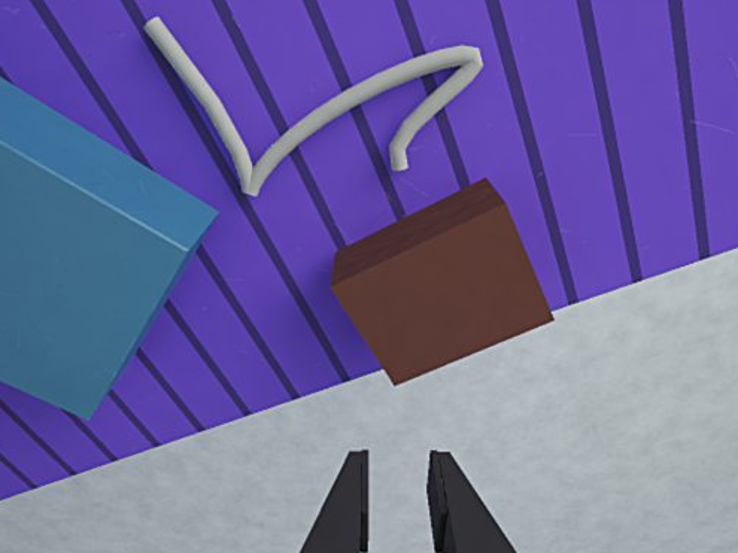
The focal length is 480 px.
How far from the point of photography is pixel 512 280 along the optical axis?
0.644ft

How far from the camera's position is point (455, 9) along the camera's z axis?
0.600ft

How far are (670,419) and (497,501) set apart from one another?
21.70 inches

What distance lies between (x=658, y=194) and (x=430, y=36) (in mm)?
122

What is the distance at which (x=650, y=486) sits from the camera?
1459mm

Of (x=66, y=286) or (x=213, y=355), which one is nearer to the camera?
(x=66, y=286)

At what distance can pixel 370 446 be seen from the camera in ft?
4.52

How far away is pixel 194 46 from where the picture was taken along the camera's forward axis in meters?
0.19

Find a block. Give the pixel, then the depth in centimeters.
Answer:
[440,283], 19.7 centimeters

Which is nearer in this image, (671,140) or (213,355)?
(671,140)

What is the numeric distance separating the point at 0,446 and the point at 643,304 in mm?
1244

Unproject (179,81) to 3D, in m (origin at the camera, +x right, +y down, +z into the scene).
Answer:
(-0.076, -0.078, 0.194)

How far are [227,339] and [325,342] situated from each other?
0.168 feet

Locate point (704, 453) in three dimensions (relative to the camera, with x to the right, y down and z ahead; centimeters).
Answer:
(96.8, 51.4, 139.6)

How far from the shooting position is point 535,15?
0.603 feet

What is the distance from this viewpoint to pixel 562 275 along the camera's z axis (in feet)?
0.77

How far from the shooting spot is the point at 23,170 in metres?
0.17
